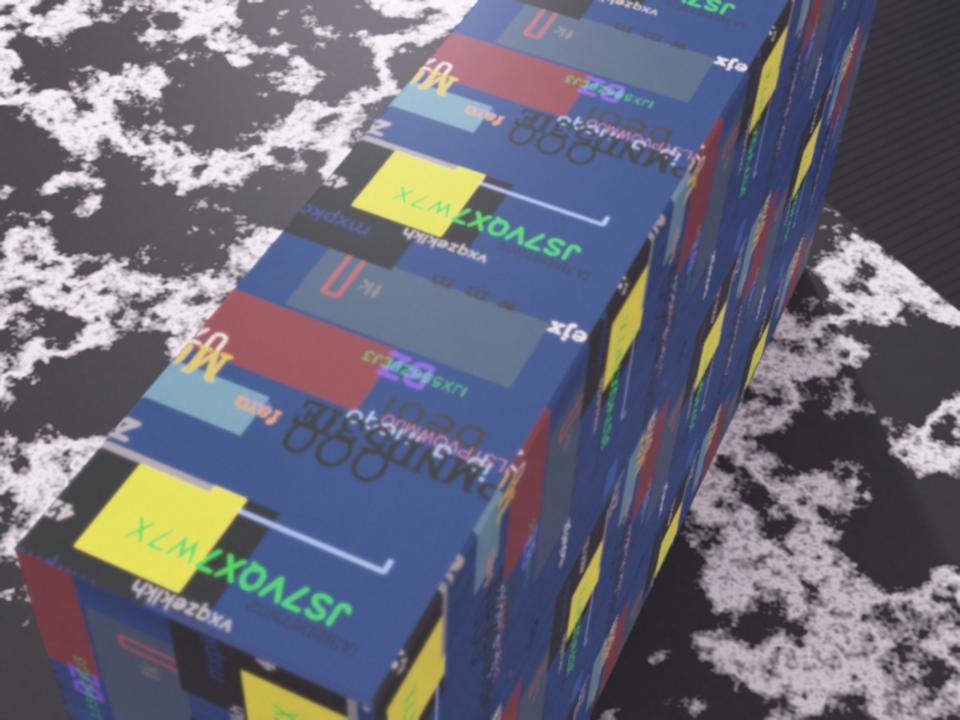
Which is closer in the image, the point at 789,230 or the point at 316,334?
the point at 316,334

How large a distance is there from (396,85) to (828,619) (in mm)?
267

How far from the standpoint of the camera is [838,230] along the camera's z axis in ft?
1.74

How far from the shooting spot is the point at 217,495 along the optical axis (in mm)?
214

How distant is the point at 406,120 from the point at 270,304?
0.167ft

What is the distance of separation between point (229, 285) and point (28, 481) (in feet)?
0.32

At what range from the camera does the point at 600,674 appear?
388 mm

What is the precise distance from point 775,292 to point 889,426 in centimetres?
5.7

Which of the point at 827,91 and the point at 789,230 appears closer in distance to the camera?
the point at 827,91

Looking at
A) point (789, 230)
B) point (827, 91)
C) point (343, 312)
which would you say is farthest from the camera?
point (789, 230)

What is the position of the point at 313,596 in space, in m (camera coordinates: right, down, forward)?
(-0.022, 0.031, 0.203)

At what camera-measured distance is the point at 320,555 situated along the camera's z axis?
20.8 cm

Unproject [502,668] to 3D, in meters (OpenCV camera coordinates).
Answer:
(0.004, 0.053, 0.262)

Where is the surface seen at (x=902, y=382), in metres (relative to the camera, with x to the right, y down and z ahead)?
(0.134, 0.007, 0.483)

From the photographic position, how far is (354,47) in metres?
0.59

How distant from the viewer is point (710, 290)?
0.33 m

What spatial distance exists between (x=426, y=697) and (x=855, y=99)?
1866mm

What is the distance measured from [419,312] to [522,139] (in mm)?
47

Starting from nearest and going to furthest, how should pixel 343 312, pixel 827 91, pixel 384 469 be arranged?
pixel 384 469
pixel 343 312
pixel 827 91

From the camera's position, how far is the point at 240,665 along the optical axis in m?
0.20

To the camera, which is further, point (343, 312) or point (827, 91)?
point (827, 91)

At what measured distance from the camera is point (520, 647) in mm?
271

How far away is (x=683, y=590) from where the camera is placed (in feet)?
1.40
